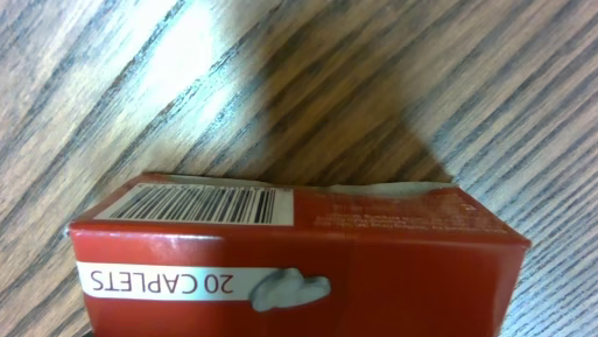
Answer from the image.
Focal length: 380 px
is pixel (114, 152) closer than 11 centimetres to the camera Yep
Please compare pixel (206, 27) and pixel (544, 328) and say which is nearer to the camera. pixel (206, 27)
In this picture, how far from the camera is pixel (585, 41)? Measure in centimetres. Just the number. 7.7
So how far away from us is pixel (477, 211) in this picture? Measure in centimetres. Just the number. 6.9
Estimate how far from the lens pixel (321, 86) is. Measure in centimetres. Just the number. 7.8
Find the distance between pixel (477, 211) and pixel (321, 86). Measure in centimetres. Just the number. 3.8
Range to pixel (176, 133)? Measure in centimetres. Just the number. 7.9
